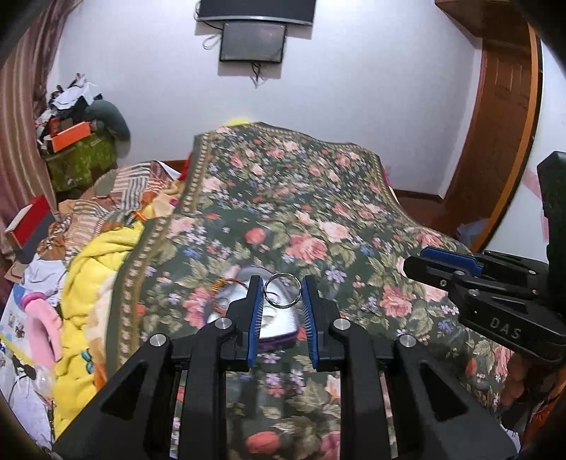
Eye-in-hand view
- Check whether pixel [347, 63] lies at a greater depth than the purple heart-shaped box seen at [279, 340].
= Yes
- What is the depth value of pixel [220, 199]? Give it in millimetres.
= 522
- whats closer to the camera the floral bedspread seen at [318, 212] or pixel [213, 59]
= floral bedspread seen at [318, 212]
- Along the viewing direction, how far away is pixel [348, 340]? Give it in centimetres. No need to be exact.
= 7
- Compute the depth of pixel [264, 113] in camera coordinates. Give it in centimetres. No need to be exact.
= 135
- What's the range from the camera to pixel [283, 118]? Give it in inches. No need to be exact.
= 55
